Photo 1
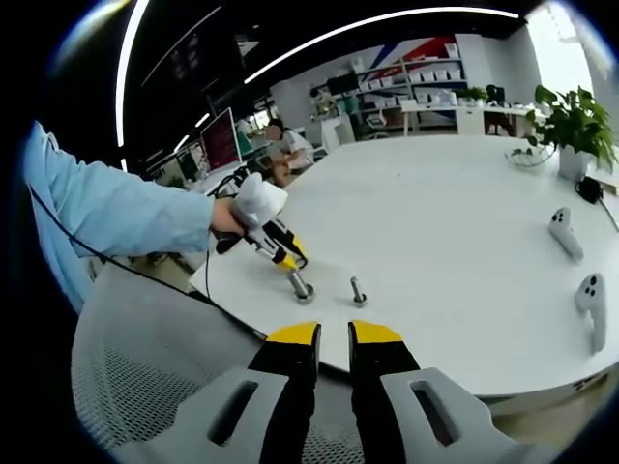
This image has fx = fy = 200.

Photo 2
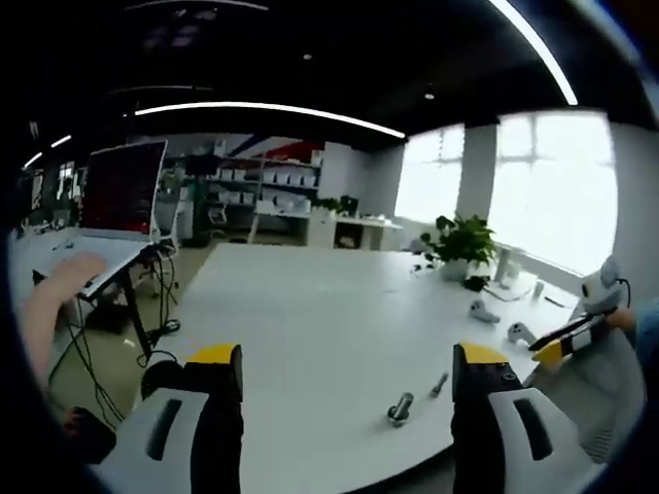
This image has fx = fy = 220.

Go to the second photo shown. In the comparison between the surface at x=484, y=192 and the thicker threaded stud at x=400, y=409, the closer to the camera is the thicker threaded stud at x=400, y=409.
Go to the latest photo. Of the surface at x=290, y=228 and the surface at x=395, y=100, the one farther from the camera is the surface at x=290, y=228.
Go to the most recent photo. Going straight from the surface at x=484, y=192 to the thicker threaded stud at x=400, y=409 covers three hundred thirteen centimetres.
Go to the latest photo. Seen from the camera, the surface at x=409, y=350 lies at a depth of forty-seven centimetres.
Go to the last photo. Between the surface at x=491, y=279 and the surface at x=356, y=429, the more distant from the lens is the surface at x=491, y=279.
